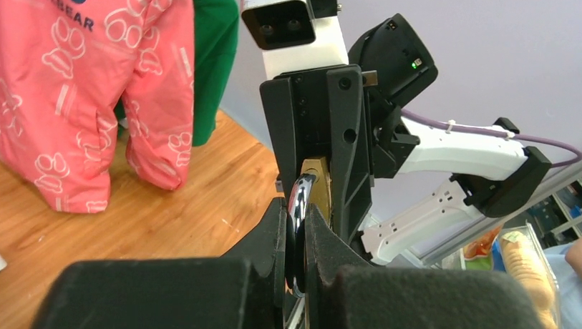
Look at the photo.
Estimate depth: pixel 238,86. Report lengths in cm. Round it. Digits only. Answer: 88
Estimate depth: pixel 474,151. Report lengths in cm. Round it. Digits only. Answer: 38
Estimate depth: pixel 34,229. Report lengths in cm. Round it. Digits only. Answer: 44
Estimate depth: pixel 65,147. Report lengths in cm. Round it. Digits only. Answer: 40
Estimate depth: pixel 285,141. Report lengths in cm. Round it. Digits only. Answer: 20
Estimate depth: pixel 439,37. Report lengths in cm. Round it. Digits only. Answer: 65
